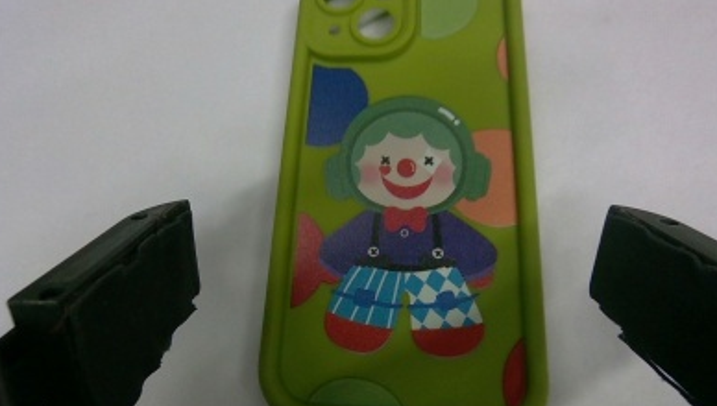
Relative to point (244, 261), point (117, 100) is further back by 0.022 m.
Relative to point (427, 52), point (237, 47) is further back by 0.022 m.
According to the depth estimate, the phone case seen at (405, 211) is 0.117 m from the camera.
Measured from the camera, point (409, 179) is 0.119 m away.
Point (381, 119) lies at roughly 0.126 m from the camera.
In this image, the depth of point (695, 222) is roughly 0.118 m.
